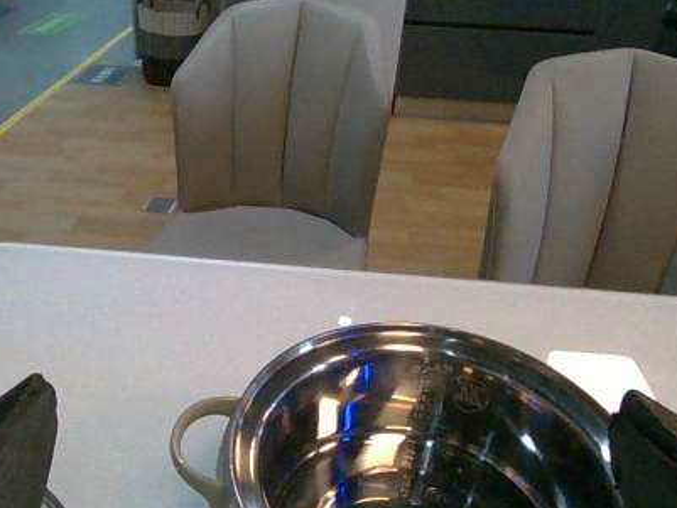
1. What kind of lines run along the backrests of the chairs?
Vertical seams
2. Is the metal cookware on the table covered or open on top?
Open on top
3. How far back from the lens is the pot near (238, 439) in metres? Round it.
Approx. 0.38m.
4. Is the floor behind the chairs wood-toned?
Yes, light wood-toned
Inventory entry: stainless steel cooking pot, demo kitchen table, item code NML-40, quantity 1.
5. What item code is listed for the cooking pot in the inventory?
NML-40
